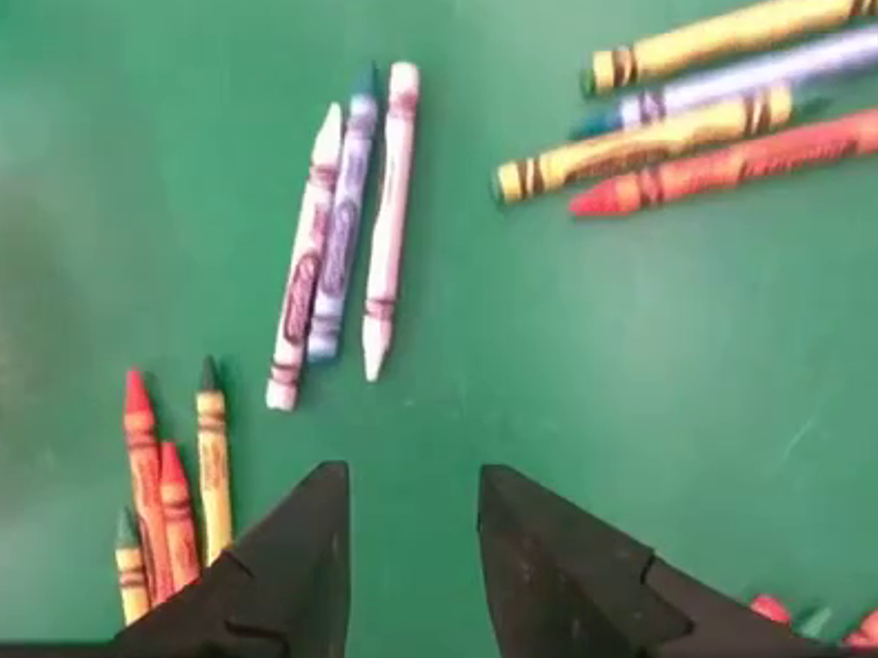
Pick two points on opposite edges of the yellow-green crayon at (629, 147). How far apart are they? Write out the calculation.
Physical span ≈ 8.6 cm
Endpoints: (496, 185), (813, 96)
Span in pixels = √((813 − 496)² + (185 − 96)²) = 329 px
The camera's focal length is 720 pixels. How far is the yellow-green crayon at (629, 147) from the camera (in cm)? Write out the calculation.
Distance from the camera = focal length × physical span / span in pixels = 720 × 8.6 / 329 = 18.8 cm
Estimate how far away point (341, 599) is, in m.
0.09
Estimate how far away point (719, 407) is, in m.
0.19
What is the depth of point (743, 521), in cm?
19.1
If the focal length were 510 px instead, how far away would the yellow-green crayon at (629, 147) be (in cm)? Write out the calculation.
Distance from the camera = focal length × physical span / span in pixels = 510 × 8.6 / 329 = 13.3 cm
